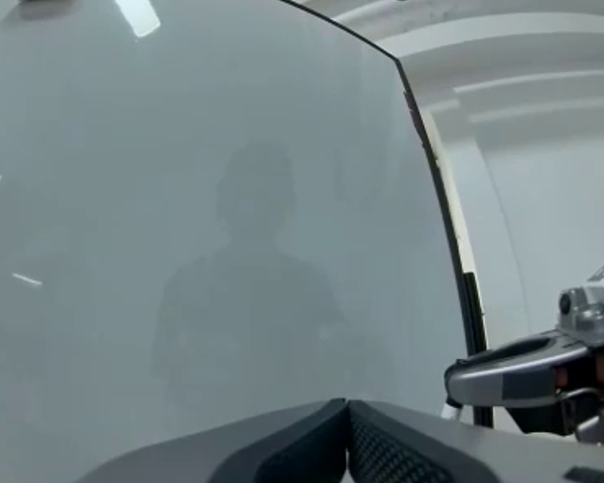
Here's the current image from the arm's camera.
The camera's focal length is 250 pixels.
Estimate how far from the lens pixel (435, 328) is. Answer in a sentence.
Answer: Its depth is about 26.0 centimetres.
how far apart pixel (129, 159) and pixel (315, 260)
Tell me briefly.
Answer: roughly 18.9 centimetres
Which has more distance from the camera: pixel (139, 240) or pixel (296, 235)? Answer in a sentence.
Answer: The more distant is pixel (296, 235).
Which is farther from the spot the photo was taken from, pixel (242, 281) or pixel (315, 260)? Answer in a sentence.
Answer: Pixel (315, 260) is the more distant one.
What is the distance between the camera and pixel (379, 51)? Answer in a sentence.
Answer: It's 51.6 centimetres away.
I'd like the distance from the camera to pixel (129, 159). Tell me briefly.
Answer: Approximately 19.7 centimetres.
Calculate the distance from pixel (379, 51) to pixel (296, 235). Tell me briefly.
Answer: 57.1 centimetres
